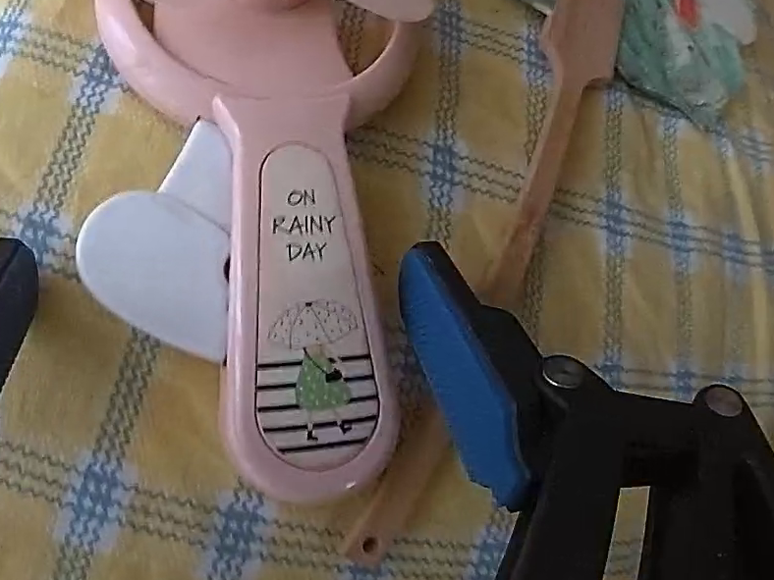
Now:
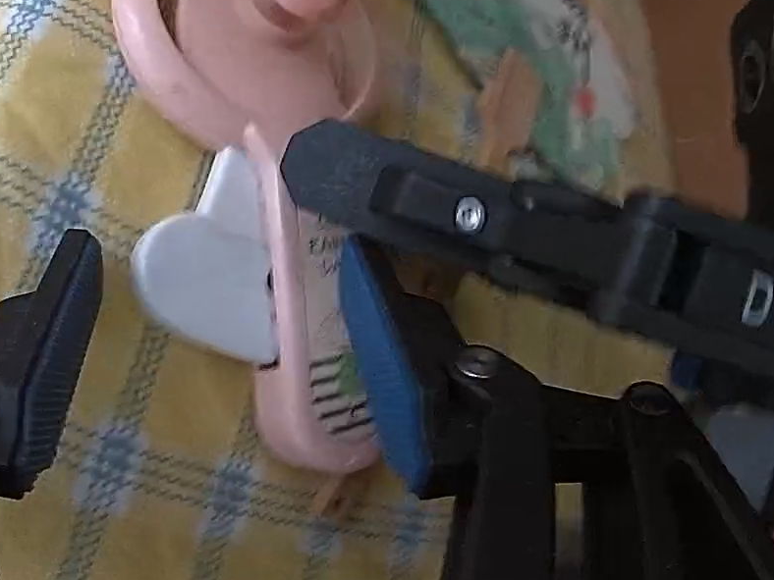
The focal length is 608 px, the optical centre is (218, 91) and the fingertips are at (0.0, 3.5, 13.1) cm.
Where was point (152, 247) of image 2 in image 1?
[86, 243]
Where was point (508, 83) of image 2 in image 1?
[575, 6]
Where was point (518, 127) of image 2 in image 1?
[596, 53]
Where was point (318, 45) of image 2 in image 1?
[320, 3]
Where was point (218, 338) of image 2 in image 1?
[183, 342]
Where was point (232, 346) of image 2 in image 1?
[199, 349]
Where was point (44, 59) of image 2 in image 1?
[6, 93]
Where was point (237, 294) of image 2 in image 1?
[189, 289]
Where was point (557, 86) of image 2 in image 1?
out of view
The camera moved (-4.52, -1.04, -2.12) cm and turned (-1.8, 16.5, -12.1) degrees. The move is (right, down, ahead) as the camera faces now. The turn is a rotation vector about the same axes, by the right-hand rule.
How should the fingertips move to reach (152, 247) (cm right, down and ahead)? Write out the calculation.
Match in image 1: (86, 243)
Lens distortion: small
With the camera's turn undone = (86, 243) rotated by (1.8, -16.5, 12.1) degrees = (-145, 186)
Shift in x = -145 - 152 = -297 px
Pixels from centre = -145 - 218 = -363 px
Depth = (focal length × move right - pixels from centre × move ahead) / shift = (608 × (-4.52) - (-363) × (-2.12)) / (-297) = (-2748.16 - 769.56) / (-297) = -3517.72 / (-297) = 11.8 cm
Right of the camera = (x - centre x) × depth / focal length = (152 - 218) × 11.8 / 608 = -1.3 cm
Down from the camera = (y - centre y) × depth / focal length = (247 - 91) × 11.8 / 608 = 3.0 cm
From the fingertips = (right, down, depth) - fingertips = (-1.3, 3.0, 11.8) - (0.0, 3.5, 13.1) = (-1.3, -0.5, -1.3) cm
Between the fingers? yes
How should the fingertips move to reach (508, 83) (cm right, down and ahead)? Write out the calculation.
Match in image 1: (575, 6)
Lens distortion: too large to triangulate
Estimated depth ≈ 21.3 cm
Right of the camera ≈ 11.0 cm
Down from the camera ≈ -0.3 cm
From the fingertips = (right, down, depth) - fingertips = (11.0, -0.3, 21.3) - (0.0, 3.5, 13.1) = (11.0, -3.8, 8.2) cm
Between the fingers? no
